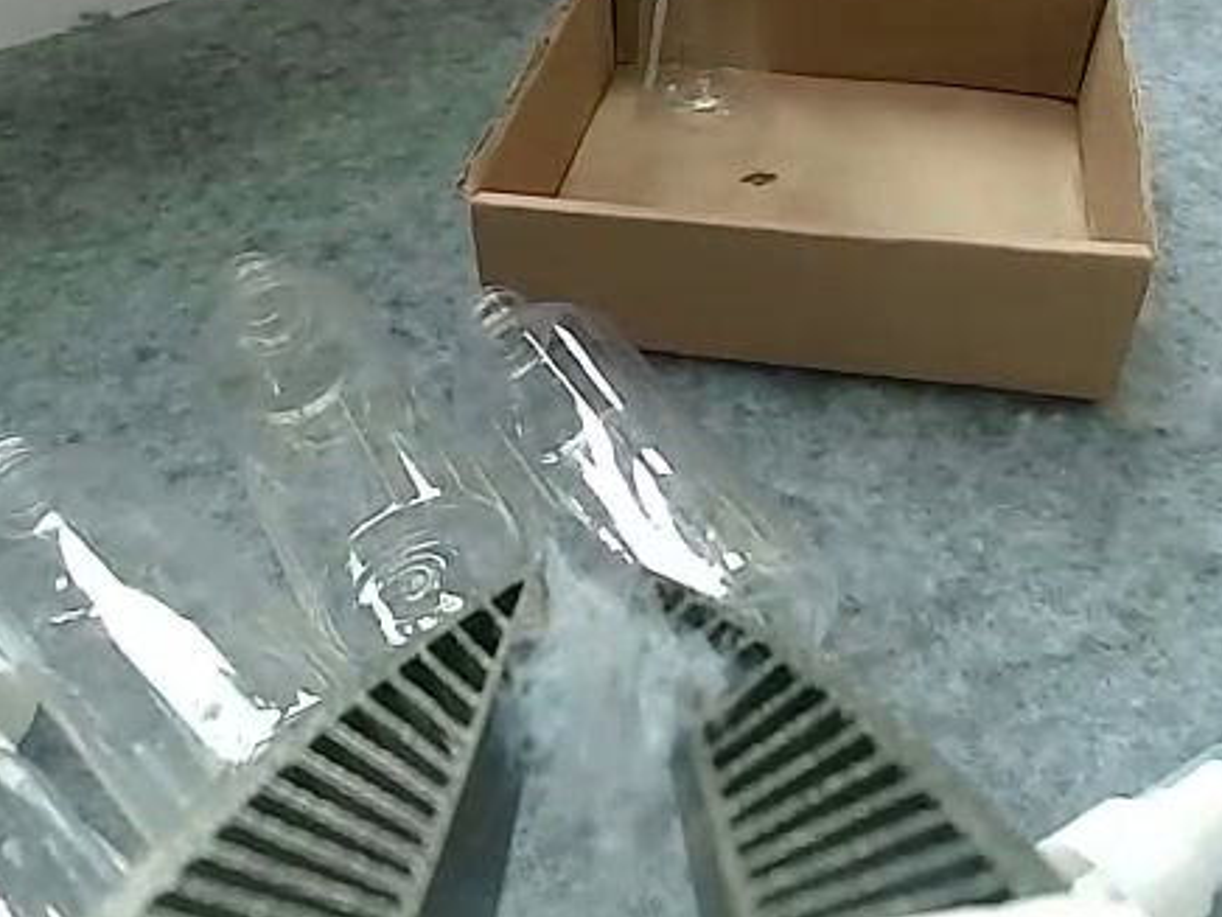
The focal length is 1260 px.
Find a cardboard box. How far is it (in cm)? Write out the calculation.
Position in the image: (814, 309)
Opposite edges: (501, 117), (1147, 189)
Size in the image = √((1147 - 501)² + (189 - 117)²) = 650 px
Real size ≈ 15.8 cm
Distance from the camera = focal length · real size / size in the image = 1260 · 15.8 / 650 = 30.6 cm
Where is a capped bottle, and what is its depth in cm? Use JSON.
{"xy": [688, 77], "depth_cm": 41.0}
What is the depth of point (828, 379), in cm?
30.3
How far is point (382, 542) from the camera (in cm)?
26.9
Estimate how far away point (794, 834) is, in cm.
9.7
